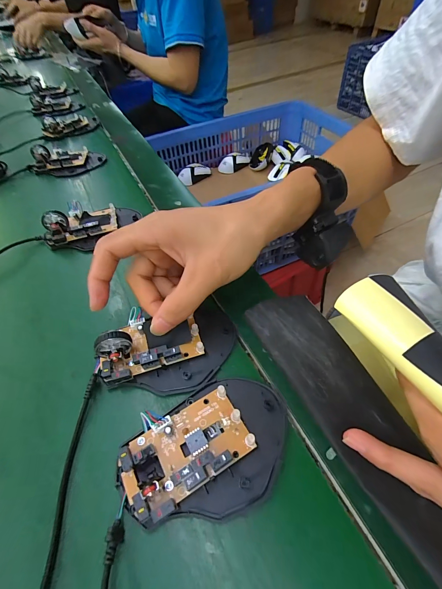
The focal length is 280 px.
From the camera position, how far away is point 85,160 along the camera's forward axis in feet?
1.432

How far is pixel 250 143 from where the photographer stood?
37.94 inches

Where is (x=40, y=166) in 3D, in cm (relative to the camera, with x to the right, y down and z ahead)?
(-27.6, -19.5, 42.4)

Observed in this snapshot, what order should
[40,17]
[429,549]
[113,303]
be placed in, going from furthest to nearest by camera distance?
[40,17] → [113,303] → [429,549]

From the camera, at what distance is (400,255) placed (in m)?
1.298

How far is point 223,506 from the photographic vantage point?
160 mm

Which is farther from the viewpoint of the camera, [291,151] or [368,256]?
[368,256]

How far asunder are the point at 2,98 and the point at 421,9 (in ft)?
2.955

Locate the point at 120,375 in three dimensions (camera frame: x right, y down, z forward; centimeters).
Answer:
(-7.2, 5.8, 20.0)

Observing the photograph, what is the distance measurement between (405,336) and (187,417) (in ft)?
0.474

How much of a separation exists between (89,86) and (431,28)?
80.8 centimetres

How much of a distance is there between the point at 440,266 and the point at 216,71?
91.7cm

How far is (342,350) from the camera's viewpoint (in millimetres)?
223

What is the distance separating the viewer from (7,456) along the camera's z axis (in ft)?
0.611

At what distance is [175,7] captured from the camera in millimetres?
802

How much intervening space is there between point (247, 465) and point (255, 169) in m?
0.897

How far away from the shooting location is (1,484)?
0.577ft

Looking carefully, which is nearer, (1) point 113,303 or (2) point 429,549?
(2) point 429,549

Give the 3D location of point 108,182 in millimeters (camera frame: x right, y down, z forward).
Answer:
(-162, -162, 402)

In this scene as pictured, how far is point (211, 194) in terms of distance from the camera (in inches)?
35.05

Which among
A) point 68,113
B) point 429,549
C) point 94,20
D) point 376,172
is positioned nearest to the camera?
point 429,549

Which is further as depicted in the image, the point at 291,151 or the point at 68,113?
the point at 291,151

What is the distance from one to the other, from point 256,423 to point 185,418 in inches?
1.90
